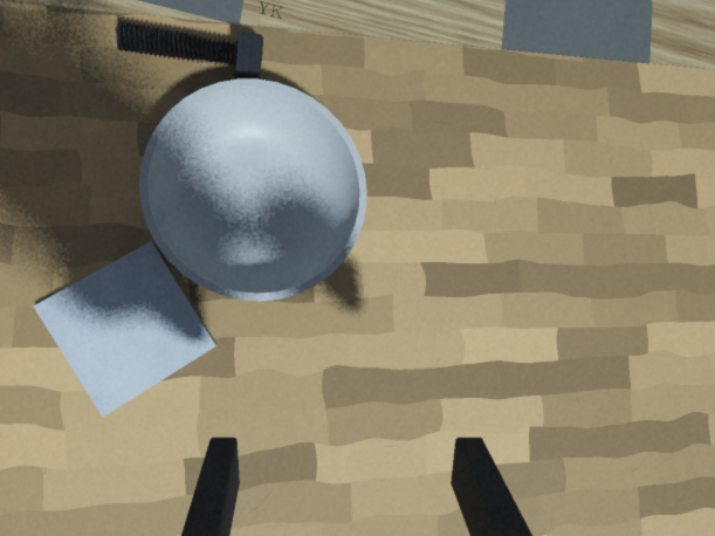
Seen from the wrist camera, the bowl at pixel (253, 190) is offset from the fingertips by 0.035 m to the left.
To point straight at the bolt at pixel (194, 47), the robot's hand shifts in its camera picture up.
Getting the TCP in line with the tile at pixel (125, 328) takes 0.084 m to the left and 0.013 m up.
